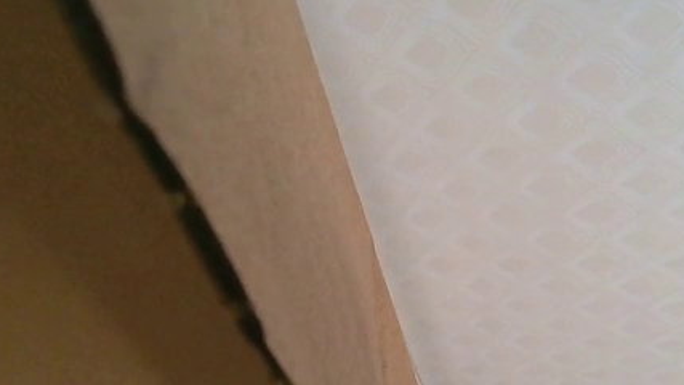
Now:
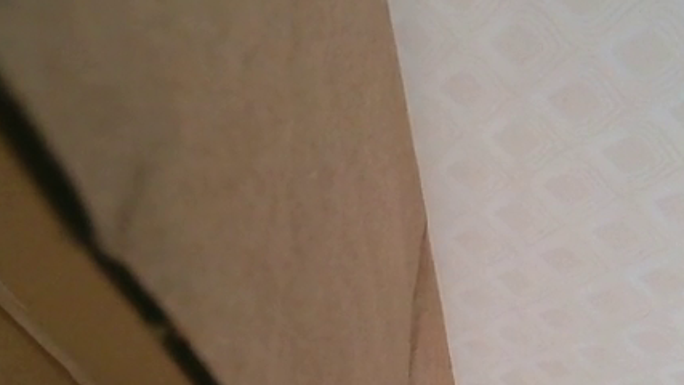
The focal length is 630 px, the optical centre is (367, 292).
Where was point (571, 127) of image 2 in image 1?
[473, 27]
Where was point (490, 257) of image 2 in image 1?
[430, 174]
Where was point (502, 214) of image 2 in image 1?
[430, 129]
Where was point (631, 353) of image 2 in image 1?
[582, 230]
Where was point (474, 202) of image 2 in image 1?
[402, 125]
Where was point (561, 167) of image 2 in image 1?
[474, 69]
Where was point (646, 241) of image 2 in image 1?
[569, 119]
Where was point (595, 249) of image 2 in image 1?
[524, 140]
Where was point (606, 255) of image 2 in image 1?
[536, 143]
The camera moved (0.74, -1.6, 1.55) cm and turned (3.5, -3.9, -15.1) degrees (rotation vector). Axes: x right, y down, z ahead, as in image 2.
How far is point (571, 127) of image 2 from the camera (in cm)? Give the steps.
In image 1: (473, 27)
Lens distortion: small
Without the rotation = (473, 27) rotated by (-3.5, 3.9, 15.1) degrees = (575, 108)
Parallax in y = 108 - 127 = -19 px
Pixels from centre = 108 - 292 = -184 px
Depth = (focal length * move down - pixels from centre * move ahead) / parallax = (630 * (-1.6) - (-184) * 1.55) / (-19) = (-1008 - (-285.2)) / (-19) = -722.8 / (-19) = 38.0 cm
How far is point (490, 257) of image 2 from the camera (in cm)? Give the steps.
In image 1: (430, 174)
Lens distortion: small
Without the rotation = (430, 174) rotated by (-3.5, 3.9, 15.1) degrees = (496, 238)
Parallax in y = 238 - 257 = -19 px
Pixels from centre = 238 - 292 = -54 px
Depth = (focal length * move down - pixels from centre * move ahead) / parallax = (630 * (-1.6) - (-54) * 1.55) / (-19) = (-1008 - (-83.7)) / (-19) = -924.3 / (-19) = 48.6 cm
